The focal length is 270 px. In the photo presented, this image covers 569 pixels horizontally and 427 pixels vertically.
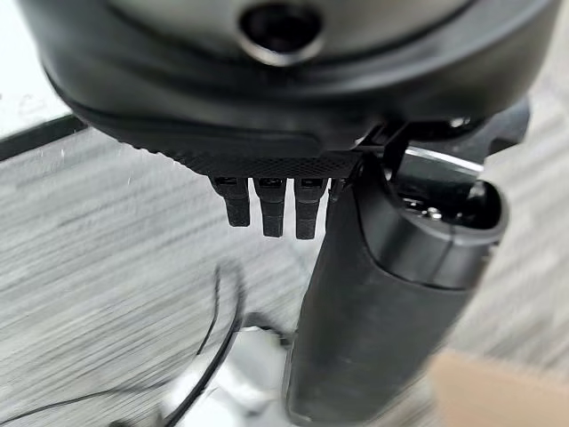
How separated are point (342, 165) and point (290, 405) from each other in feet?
0.269

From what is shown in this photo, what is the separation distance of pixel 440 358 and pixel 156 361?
0.525 m

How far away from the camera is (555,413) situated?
10.81 inches

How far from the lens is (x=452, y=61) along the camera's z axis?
4.7 cm

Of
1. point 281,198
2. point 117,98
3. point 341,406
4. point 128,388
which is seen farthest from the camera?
point 128,388

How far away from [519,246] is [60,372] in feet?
3.394

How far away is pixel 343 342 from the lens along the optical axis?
71 millimetres

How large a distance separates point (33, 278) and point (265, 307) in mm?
452

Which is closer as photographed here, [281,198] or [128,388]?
[281,198]

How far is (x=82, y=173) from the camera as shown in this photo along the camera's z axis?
571 mm

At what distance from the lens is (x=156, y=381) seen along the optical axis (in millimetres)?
517

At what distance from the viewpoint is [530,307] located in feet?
2.133

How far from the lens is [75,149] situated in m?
0.577

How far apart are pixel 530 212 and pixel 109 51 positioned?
3.003 feet

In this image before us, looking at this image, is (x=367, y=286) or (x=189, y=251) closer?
(x=367, y=286)

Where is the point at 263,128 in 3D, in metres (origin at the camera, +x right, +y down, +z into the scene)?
(-0.007, -0.021, 0.060)

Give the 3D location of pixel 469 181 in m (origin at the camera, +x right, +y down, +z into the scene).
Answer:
(0.038, -0.009, 0.059)

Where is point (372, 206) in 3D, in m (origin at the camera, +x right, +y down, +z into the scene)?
(0.016, -0.004, 0.058)

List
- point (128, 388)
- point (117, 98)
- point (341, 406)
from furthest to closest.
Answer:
point (128, 388) → point (341, 406) → point (117, 98)

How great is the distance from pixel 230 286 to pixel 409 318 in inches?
21.37

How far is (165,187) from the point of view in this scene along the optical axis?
59.0cm

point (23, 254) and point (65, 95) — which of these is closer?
point (65, 95)

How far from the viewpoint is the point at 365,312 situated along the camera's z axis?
64mm
